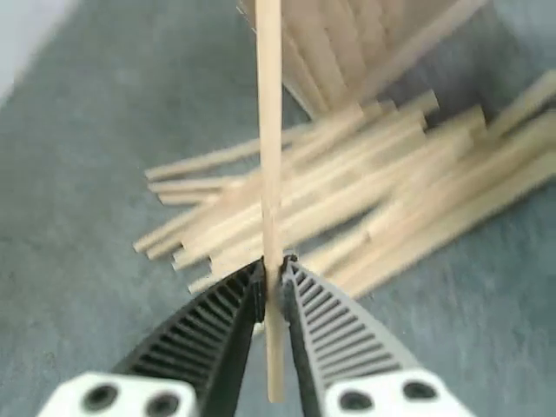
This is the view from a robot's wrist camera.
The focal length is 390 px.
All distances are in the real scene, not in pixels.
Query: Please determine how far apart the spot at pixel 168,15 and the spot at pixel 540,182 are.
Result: 31.5 centimeters
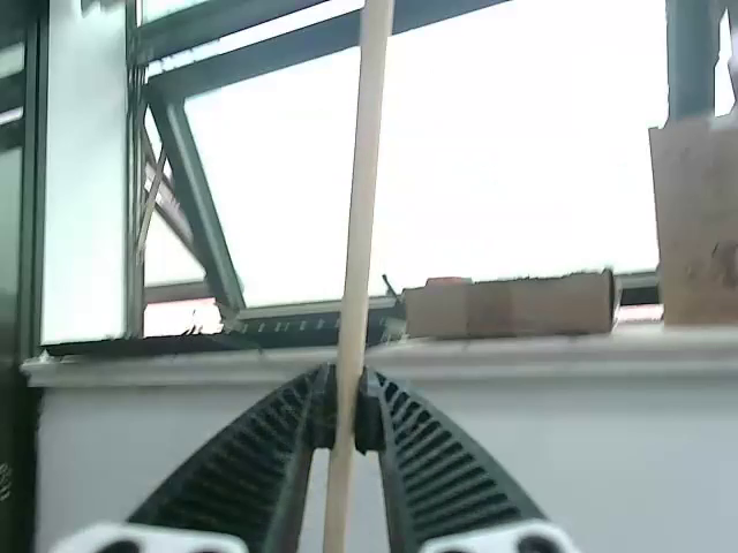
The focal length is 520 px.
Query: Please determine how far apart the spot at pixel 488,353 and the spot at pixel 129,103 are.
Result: 77.2 centimeters
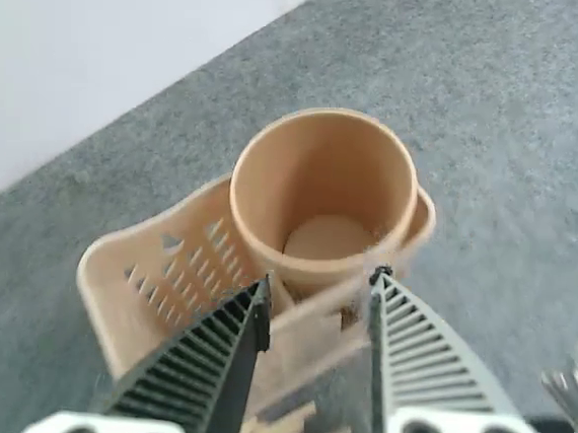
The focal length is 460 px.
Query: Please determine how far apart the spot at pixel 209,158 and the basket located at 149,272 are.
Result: 20.4 centimeters
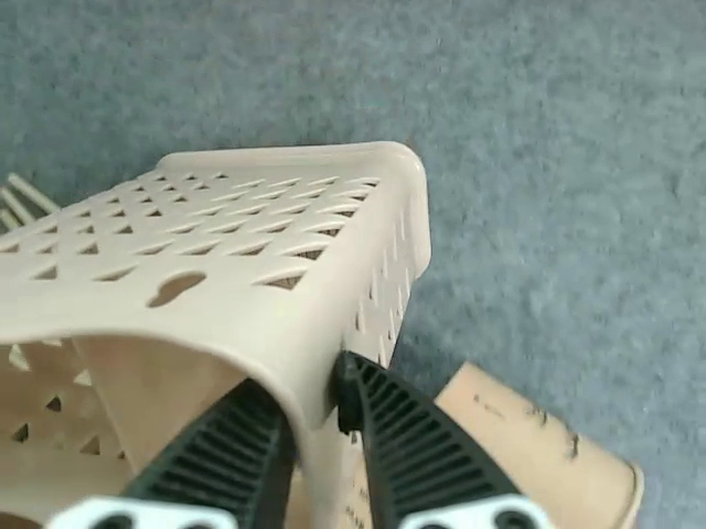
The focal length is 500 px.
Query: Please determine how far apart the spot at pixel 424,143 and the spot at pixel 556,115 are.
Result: 8.2 centimeters
